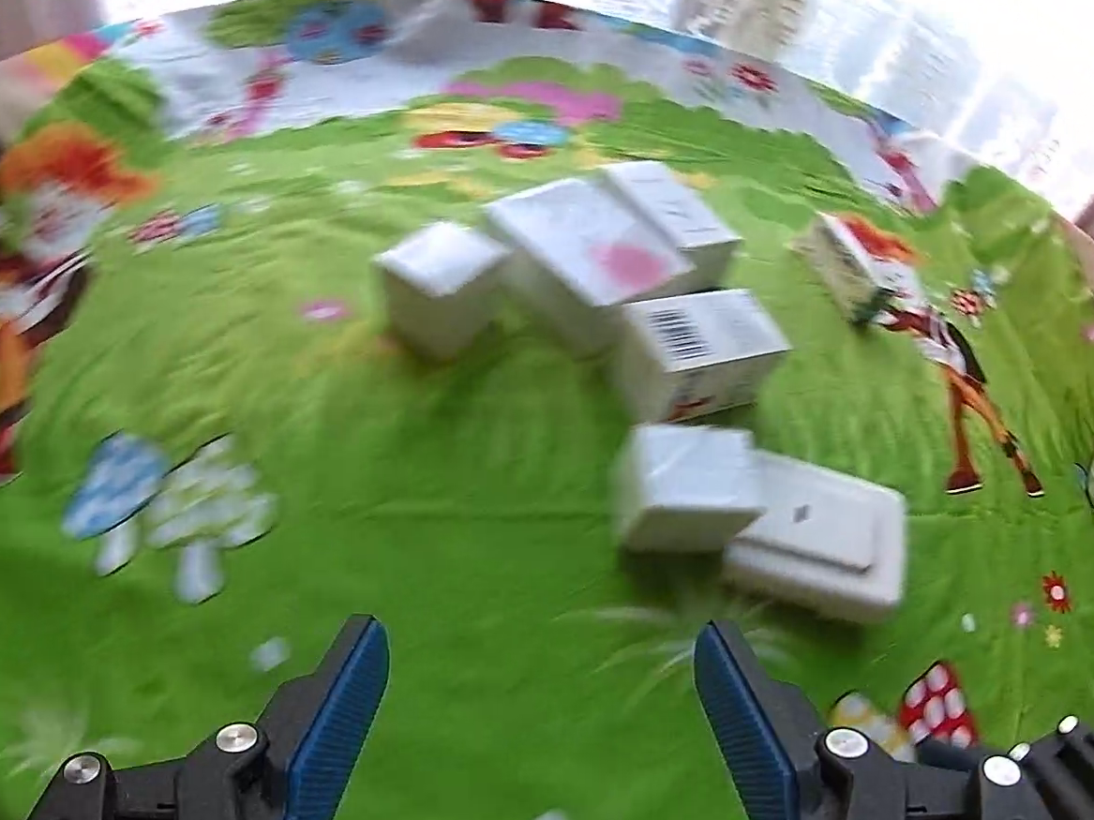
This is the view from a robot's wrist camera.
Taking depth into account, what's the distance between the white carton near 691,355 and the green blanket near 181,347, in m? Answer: about 0.234 meters
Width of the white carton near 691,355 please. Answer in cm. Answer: about 5.2 centimeters
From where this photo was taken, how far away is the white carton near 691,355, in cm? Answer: about 22.2 centimeters
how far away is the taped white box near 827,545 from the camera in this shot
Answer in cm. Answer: about 21.0 centimeters
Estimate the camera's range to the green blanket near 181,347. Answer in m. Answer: about 0.237 meters
